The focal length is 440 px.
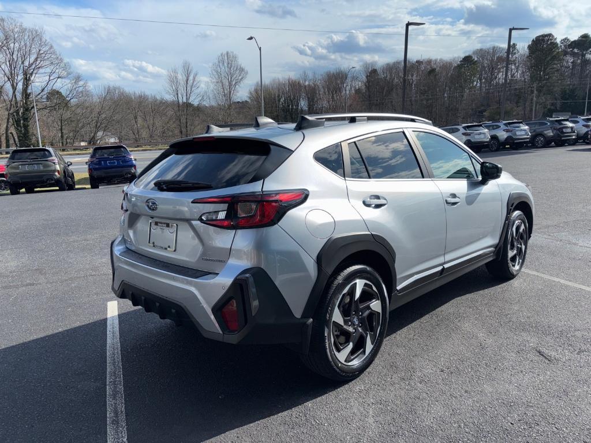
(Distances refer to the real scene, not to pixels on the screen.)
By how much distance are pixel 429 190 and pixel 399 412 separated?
69.9 inches

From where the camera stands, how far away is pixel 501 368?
316 centimetres

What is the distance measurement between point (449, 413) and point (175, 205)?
211 cm

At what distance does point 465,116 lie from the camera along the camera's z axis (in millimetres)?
79625

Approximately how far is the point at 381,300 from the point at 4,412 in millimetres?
2570

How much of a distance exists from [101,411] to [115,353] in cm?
80

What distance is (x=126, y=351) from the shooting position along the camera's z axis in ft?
11.7

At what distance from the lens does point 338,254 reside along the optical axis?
2820 mm

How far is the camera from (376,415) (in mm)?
2689

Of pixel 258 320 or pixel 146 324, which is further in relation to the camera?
pixel 146 324

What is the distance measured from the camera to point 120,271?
3.25 m

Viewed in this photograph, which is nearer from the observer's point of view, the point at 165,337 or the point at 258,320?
the point at 258,320

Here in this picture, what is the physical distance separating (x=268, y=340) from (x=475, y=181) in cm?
274

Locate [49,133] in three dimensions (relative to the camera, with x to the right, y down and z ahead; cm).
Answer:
(-3523, -1260, 6344)

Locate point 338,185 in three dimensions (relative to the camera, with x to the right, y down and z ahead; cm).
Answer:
(29, -24, 296)

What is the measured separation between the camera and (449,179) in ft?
13.0

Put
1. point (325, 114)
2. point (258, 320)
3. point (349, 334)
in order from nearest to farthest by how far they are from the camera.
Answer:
point (258, 320), point (349, 334), point (325, 114)

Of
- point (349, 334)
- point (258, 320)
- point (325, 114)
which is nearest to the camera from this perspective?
point (258, 320)

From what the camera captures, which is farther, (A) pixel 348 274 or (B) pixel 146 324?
(B) pixel 146 324

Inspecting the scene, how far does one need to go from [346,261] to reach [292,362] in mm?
974

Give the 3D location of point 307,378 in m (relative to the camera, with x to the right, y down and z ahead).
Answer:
(0.09, 1.11, 3.15)

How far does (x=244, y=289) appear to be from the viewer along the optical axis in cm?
252

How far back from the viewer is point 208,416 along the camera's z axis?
2.72 meters
